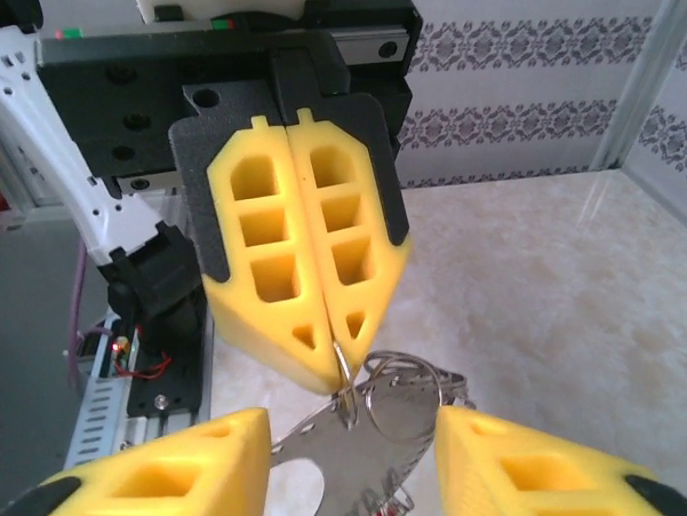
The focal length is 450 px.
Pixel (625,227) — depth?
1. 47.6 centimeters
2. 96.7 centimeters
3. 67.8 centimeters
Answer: 3
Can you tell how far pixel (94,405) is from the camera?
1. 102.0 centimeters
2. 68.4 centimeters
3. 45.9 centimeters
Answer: 3
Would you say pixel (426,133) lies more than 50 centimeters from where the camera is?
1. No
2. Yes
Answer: 2
